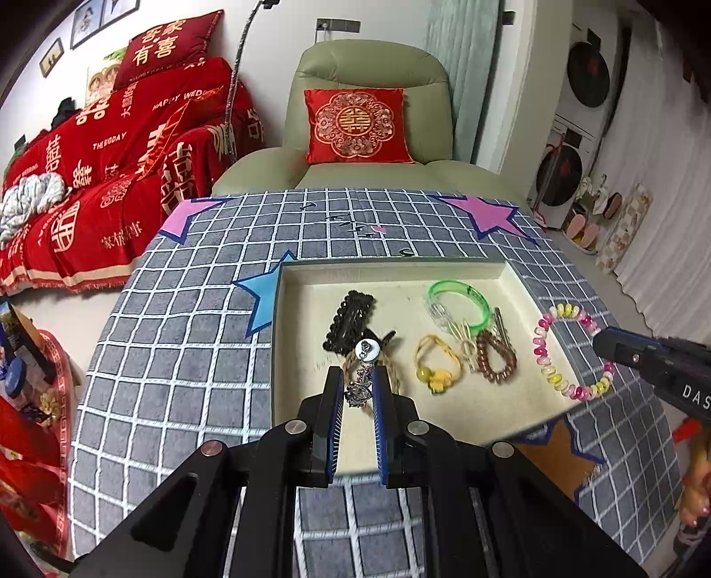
How far is the spot at pixel <350, 513> from the spot at pixel <277, 234>? Answer in centimeters. Round it.
36
Guess how far the spot at pixel <495, 360> is from the lens. Answer in centimeters. Round it.
26
What's the camera depth reading for the spot at pixel <277, 234>? Answer in centimeters. Round it.
38
Give me the range from the camera to the spot at pixel <150, 229>. Answer in centimeters. Round it.
81
Estimate depth: the spot at pixel <350, 513>. Answer in centimeters. Round it.
16
Tell me the distance from the viewpoint to the spot at pixel <242, 315>. Answer in centimeters. Round it.
28
Which one is closer up, the spot at pixel <357, 122> or the spot at pixel <438, 419>?
spot at pixel <438, 419>
